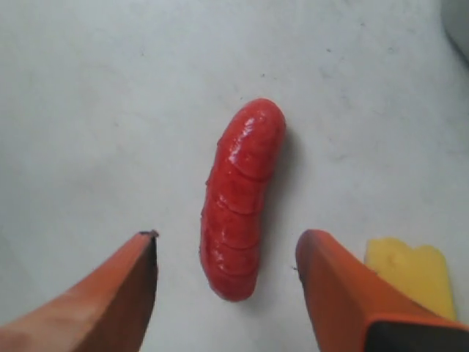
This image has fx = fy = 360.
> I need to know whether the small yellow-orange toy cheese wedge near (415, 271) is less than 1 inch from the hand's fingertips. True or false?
False
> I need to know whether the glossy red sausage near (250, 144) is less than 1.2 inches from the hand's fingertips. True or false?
False
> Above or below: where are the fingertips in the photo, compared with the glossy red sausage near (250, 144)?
Below
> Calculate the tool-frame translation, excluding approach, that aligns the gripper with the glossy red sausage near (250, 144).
0.3 inches to the right; 1.0 inches up
